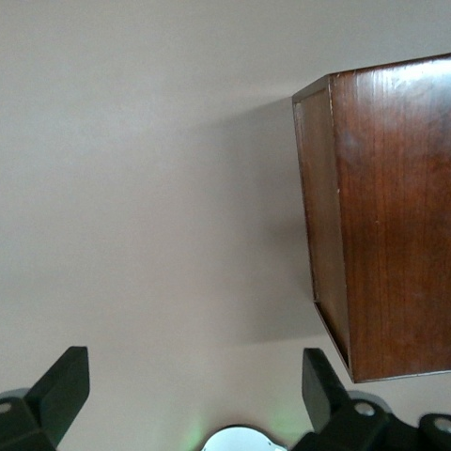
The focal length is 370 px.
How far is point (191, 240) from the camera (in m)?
0.61
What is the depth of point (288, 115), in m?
0.56
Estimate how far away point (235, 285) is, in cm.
62.9
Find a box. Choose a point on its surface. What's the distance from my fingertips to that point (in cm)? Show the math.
Where the fingertips would meet: at (195, 367), depth ≈ 16.4 cm
Box: at (422, 216), depth ≈ 37.3 cm
Forward = object depth - fingertip depth = 37.3 - 16.4 = 20.9 cm
Right of the fingertips ≈ 22.1 cm
Down from the fingertips ≈ -7.6 cm
Total distance = √(forward² + right² + down²) = √(20.9² + 22.1² + (-7.6)²) = 31.4 cm
